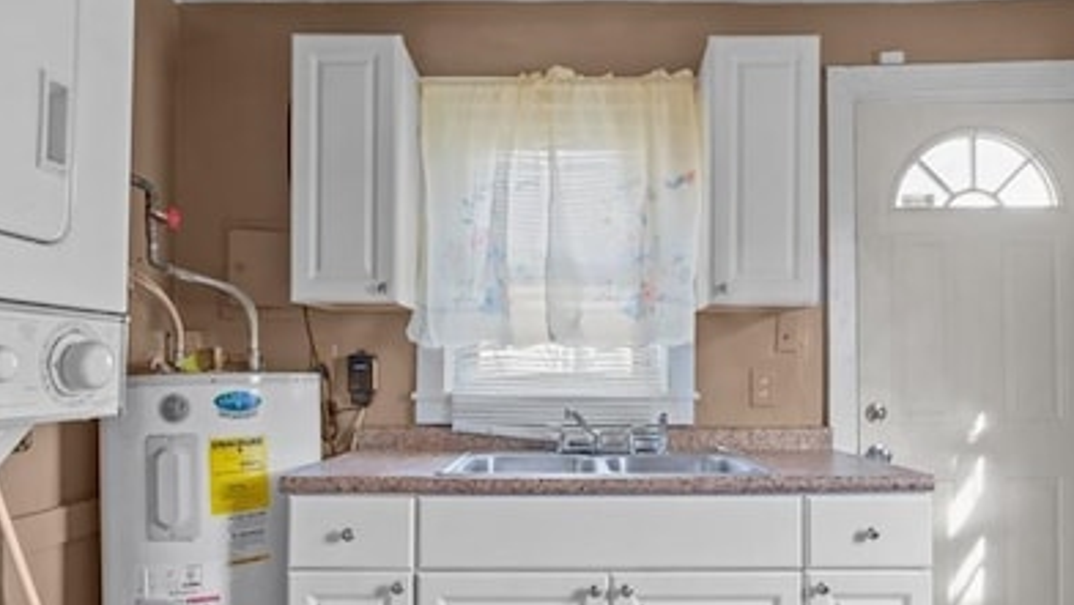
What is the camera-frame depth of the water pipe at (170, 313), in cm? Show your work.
Edges: (138, 269), (179, 364)
Physical span parallel to the image plane ≈ 27.8 cm
Span in the image = sqrt((179 - 138)^2 + (364 - 269)^2) = 103 px
Focal length ≈ 820 px
Depth = focal length * physical span / span in the image = 820 * 27.8 / 103 = 221.3 cm
